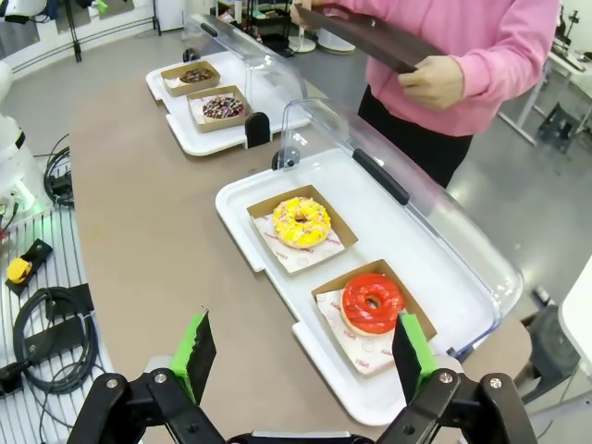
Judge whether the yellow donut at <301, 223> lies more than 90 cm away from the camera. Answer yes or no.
No

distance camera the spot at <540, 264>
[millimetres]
Somewhere near 1693 mm.

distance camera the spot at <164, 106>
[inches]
Around 31 in.

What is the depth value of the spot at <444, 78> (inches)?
Close to 17 in.

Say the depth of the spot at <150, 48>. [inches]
Maybe 116 in.

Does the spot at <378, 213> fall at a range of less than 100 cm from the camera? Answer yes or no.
Yes

